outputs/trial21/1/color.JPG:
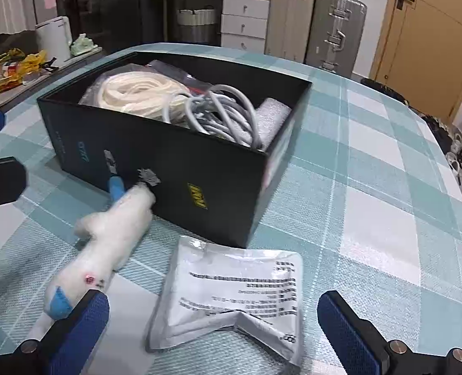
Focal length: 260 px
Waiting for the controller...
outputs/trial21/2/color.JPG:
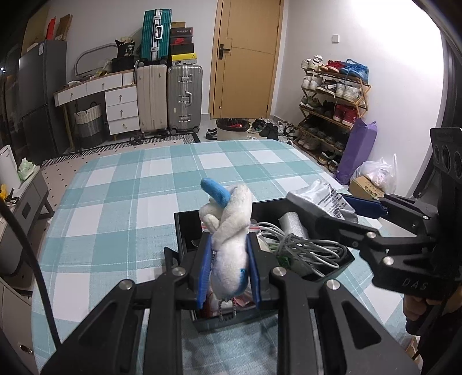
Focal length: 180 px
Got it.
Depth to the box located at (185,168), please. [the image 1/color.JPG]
Approx. 124 mm

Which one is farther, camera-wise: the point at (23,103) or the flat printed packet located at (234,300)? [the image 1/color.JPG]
The point at (23,103)

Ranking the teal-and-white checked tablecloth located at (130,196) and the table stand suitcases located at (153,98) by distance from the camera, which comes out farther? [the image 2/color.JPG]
The table stand suitcases

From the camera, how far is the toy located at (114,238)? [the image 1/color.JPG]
Approx. 121 mm

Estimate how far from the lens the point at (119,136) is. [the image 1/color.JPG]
Approx. 131 mm

